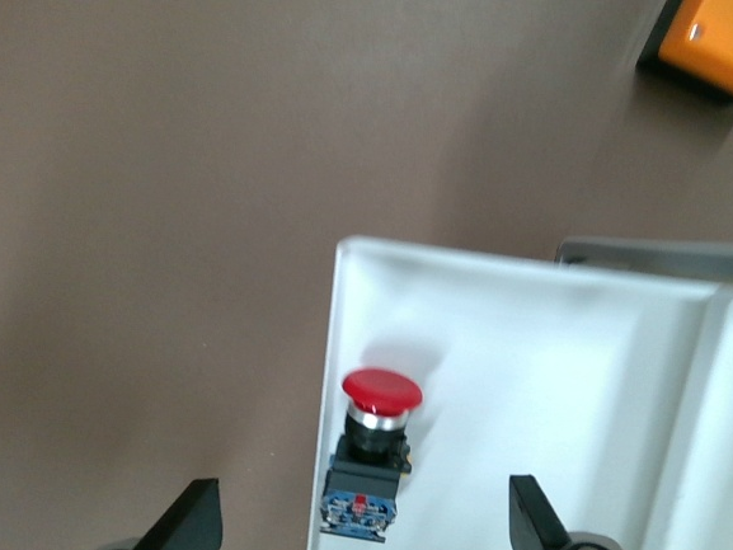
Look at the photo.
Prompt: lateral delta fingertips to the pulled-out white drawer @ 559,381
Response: right by 9.5 cm

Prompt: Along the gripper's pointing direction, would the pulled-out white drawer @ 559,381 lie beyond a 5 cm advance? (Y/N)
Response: Y

